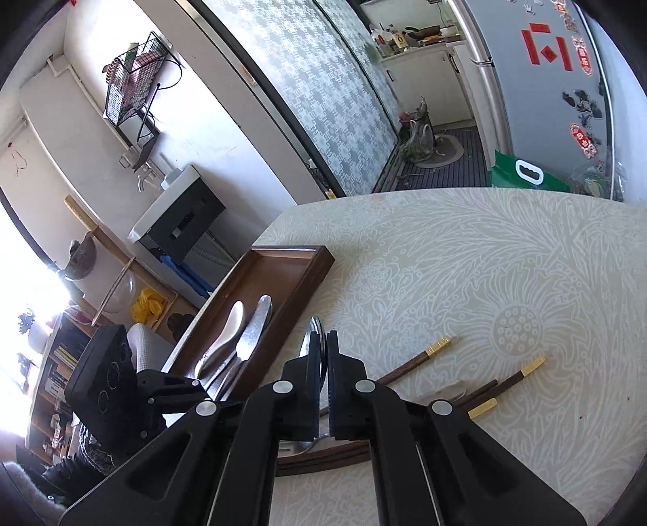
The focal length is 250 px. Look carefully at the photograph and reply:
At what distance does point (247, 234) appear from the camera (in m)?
1.142

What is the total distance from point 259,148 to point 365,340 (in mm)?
667

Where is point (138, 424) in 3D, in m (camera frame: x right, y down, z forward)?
(-0.164, 0.135, 0.144)

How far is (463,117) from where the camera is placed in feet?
4.742

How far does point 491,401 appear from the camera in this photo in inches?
5.03

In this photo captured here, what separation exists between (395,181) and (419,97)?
856 mm

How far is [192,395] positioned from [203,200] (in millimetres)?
947

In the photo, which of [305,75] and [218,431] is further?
[305,75]

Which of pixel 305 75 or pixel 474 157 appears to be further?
pixel 474 157

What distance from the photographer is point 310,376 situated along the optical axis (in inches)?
3.52

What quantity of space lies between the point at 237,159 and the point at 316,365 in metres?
0.806

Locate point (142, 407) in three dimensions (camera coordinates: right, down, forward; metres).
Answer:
(-0.167, 0.124, 0.160)

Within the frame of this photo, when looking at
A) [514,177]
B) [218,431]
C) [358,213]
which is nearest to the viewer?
[218,431]

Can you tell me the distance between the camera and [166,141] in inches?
30.55

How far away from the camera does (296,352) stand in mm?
264

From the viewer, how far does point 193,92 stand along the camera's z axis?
1.729 feet

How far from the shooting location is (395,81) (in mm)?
1444

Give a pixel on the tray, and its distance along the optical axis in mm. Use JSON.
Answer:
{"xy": [283, 259], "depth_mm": 382}
